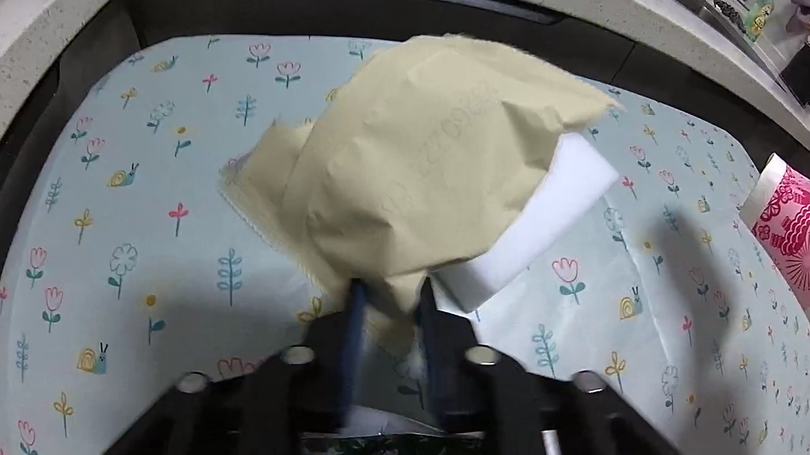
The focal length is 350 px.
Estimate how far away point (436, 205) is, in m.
0.099
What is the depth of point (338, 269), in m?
0.122
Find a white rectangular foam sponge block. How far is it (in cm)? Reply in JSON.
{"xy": [550, 226], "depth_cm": 12.8}
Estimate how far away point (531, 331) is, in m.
0.134
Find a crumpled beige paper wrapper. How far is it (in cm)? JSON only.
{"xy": [417, 162], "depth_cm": 9.8}
